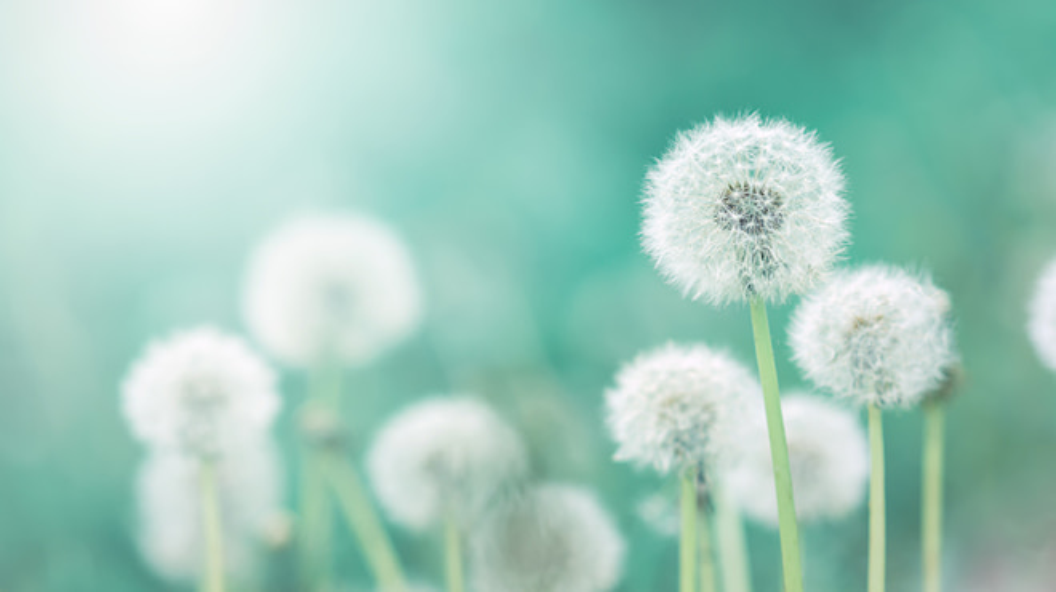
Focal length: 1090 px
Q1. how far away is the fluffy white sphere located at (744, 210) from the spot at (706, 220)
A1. The distance of the spot at (706, 220) from the fluffy white sphere located at (744, 210) is about 0.009 metres.

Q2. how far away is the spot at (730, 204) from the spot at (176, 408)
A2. The distance of the spot at (176, 408) from the spot at (730, 204) is about 0.177 metres.

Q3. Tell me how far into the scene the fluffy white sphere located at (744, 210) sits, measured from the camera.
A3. From the viewpoint of this photo, the fluffy white sphere located at (744, 210) is 0.240 metres away.

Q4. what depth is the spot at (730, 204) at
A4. The distance between the lens and the spot at (730, 204) is 0.241 metres.

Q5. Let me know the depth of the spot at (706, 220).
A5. The distance between the camera and the spot at (706, 220) comes out to 0.245 metres.

